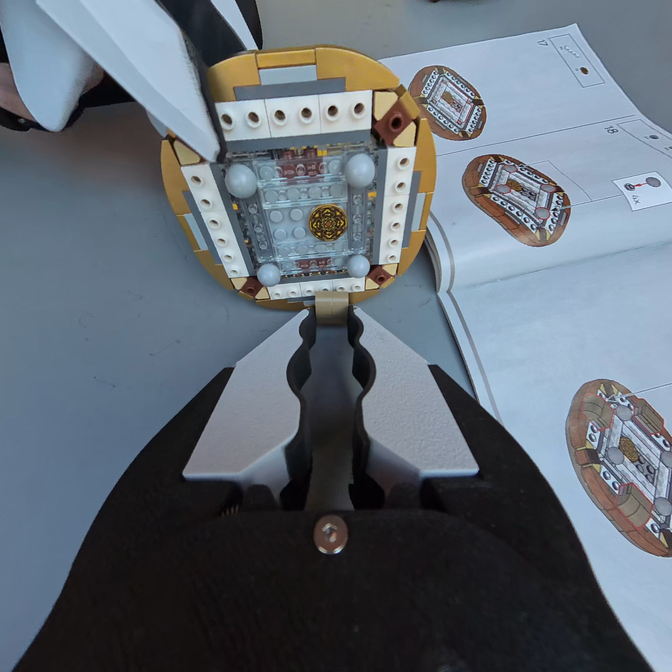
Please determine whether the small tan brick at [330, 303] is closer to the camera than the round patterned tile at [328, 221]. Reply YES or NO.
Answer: NO.
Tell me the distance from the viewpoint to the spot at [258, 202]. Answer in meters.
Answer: 0.112 m.
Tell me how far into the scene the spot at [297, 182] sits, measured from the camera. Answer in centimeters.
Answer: 10.8 cm.
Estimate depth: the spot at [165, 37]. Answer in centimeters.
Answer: 7.0 cm.
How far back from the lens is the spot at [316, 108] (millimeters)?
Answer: 89 mm.
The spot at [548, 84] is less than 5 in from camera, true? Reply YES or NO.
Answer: NO.
